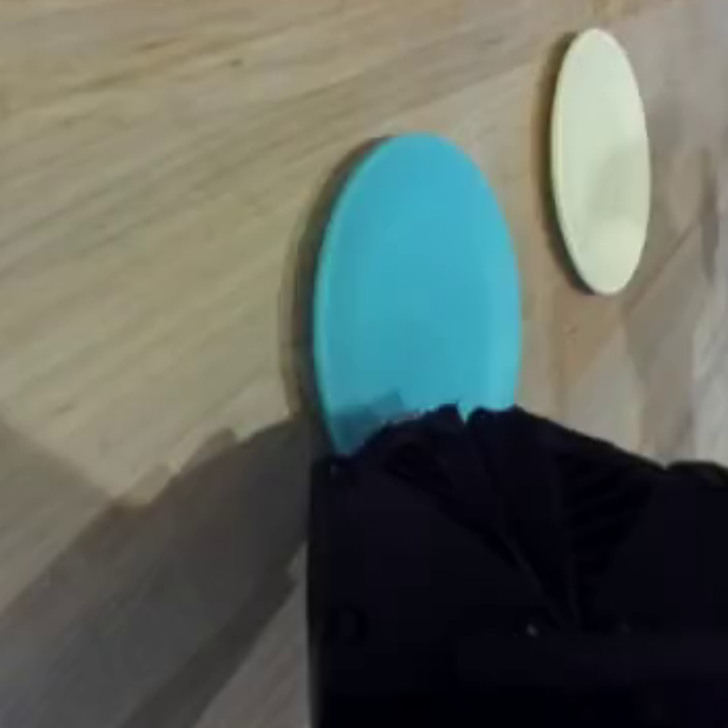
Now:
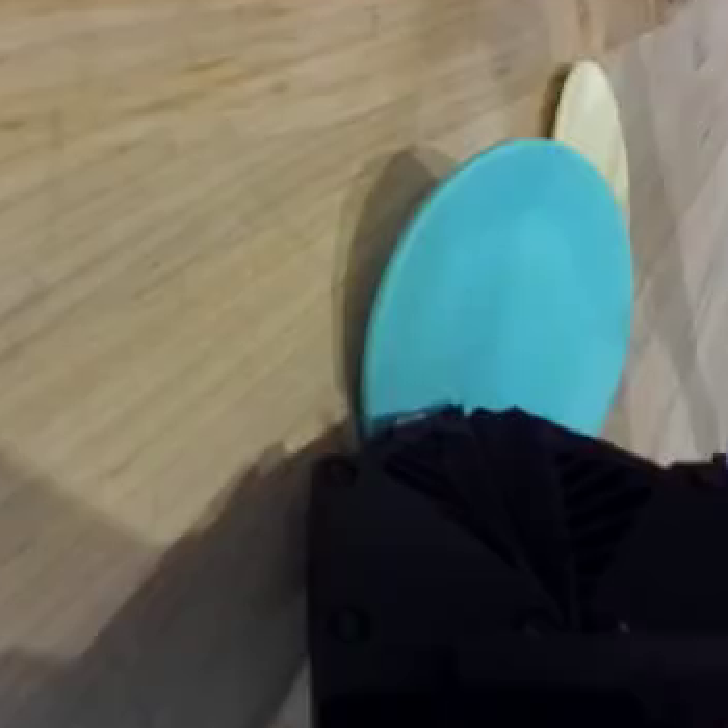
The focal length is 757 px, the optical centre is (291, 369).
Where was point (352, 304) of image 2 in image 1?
[313, 267]
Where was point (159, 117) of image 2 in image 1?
[104, 93]
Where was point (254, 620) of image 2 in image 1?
[208, 554]
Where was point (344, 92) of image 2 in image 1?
[306, 66]
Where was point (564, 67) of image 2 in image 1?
[568, 36]
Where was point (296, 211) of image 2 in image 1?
[252, 178]
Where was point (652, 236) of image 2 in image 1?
[685, 206]
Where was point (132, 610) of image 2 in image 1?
[79, 533]
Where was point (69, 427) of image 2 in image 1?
[16, 368]
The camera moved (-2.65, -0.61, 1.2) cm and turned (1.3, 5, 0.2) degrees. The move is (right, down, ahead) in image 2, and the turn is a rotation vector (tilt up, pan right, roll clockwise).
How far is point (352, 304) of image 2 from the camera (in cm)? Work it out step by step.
Match in image 1: (313, 267)
Lens distortion: small
Corrected for the turn = (313, 267) rotated by (-1.3, -5, -0.2) degrees = (247, 284)
Disparity in x = 247 - 352 = -105 px
Pixels from centre = 247 - 291 = -44 px
Depth = (focal length * move right - pixels from centre * move ahead) / disparity = (757 * (-2.65) - (-44) * 1.2) / (-105) = (-2006.05 - (-52.8)) / (-105) = -1953.25 / (-105) = 18.6 cm
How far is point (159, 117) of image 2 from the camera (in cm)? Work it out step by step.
Match in image 1: (104, 93)
Lens distortion: small
Corrected for the turn = (104, 93) rotated by (-1.3, -5, -0.2) degrees = (33, 106)
Disparity in x = 33 - 159 = -126 px
Pixels from centre = 33 - 291 = -258 px
Depth = (focal length * move right - pixels from centre * move ahead) / disparity = (757 * (-2.65) - (-258) * 1.2) / (-126) = (-2006.05 - (-309.6)) / (-126) = -1696.45 / (-126) = 13.5 cm
